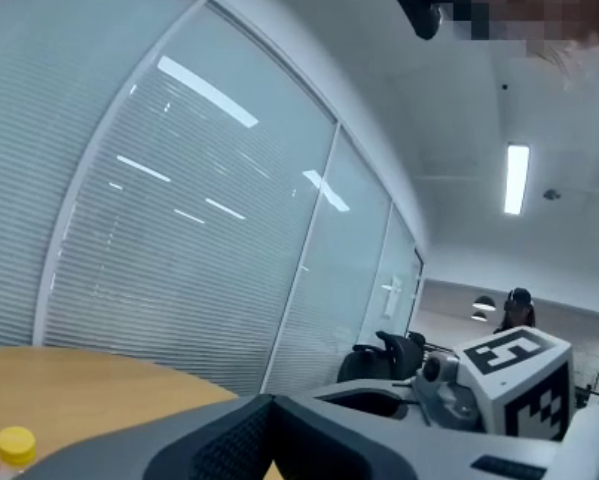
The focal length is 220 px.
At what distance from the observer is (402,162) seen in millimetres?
2534

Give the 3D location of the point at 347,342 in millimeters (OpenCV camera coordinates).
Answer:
(434, 881, 1814)

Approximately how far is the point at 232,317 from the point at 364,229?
1.345m

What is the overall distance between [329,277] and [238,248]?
755 millimetres

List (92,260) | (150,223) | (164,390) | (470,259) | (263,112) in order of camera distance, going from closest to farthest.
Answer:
(164,390) → (92,260) → (150,223) → (263,112) → (470,259)

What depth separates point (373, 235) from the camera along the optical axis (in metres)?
2.052

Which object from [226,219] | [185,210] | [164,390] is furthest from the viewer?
[226,219]

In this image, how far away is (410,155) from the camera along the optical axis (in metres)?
2.748

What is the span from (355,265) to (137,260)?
5.111 ft

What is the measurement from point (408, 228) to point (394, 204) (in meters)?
0.530

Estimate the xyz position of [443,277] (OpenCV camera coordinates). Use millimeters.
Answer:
(2384, 526, 3394)

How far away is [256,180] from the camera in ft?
3.634

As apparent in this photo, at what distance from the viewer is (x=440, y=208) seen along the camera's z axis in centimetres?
368.5

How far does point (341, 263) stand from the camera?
1.670m

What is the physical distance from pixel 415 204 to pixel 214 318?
2865 mm

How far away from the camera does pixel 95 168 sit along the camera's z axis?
0.598m

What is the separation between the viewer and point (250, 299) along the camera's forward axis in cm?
109.0

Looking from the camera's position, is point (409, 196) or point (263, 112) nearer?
point (263, 112)

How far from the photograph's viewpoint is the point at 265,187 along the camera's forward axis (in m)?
1.150

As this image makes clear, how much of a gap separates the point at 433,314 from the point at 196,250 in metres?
4.817

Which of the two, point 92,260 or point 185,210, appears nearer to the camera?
point 92,260

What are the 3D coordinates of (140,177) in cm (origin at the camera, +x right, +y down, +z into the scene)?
(-57.4, -25.5, 71.8)

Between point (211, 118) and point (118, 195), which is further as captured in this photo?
point (211, 118)
